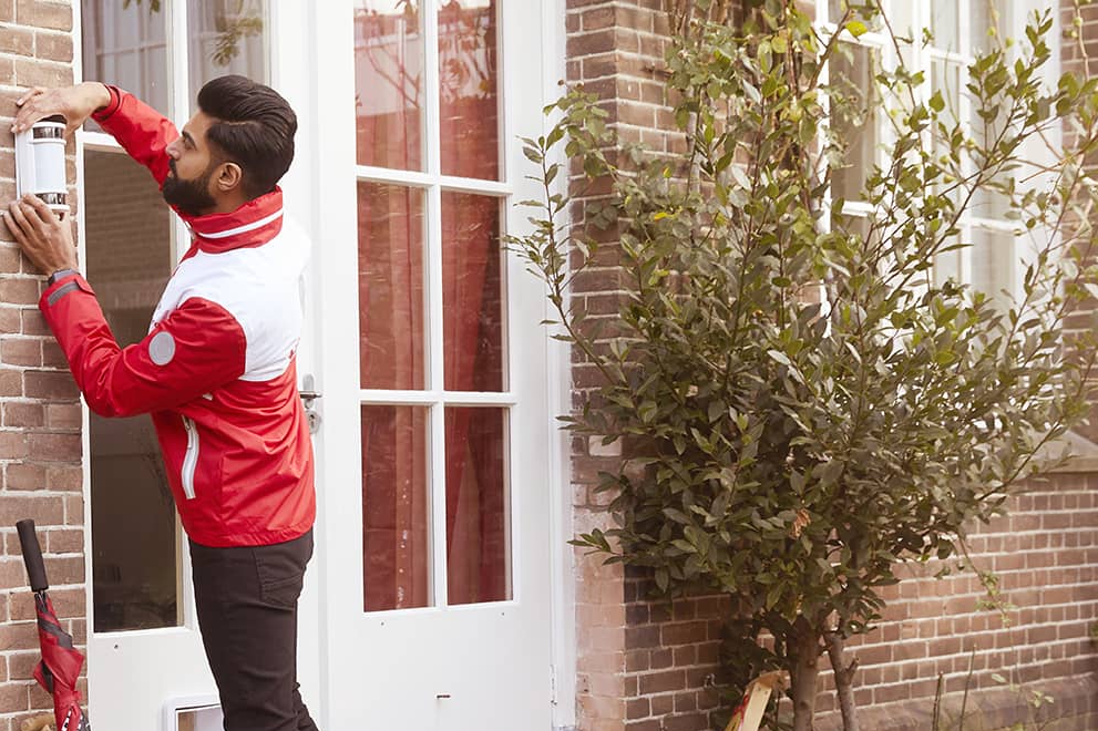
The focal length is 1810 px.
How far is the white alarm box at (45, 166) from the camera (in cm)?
406.6
